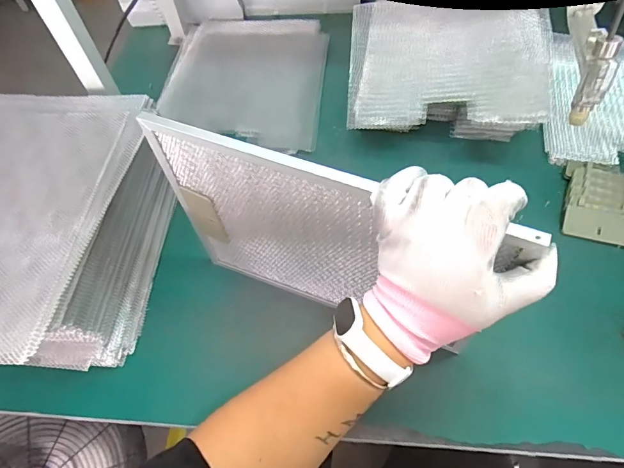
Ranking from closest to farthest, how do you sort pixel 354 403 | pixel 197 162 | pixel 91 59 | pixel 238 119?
pixel 354 403, pixel 197 162, pixel 91 59, pixel 238 119

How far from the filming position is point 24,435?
0.82 metres

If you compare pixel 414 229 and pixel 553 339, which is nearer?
pixel 414 229

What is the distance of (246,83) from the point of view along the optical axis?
2.536ft

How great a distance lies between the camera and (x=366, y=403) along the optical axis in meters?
0.31

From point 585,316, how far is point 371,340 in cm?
38.3

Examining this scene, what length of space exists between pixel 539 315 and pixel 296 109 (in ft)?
1.64

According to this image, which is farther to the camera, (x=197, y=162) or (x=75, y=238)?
(x=75, y=238)

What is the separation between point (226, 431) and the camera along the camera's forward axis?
0.32m

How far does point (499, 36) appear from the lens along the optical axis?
60.8 centimetres

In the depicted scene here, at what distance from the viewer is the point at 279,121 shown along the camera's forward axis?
0.71m

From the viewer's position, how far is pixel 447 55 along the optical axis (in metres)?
0.61

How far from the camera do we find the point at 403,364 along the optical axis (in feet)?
0.98

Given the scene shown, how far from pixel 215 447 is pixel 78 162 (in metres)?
0.36

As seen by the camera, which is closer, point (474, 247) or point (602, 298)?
point (474, 247)

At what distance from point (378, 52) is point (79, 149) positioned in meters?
0.46

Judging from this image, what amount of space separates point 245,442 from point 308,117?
536 mm

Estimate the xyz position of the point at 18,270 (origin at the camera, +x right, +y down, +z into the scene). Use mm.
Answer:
(-298, 37, 411)

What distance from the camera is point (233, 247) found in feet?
1.59

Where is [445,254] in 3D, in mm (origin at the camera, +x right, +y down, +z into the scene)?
(87, 13, 263)

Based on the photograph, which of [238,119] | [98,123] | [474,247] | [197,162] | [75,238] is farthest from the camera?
[238,119]

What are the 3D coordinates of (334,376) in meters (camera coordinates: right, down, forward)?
(0.017, 0.110, 0.311)

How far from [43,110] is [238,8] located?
494 mm
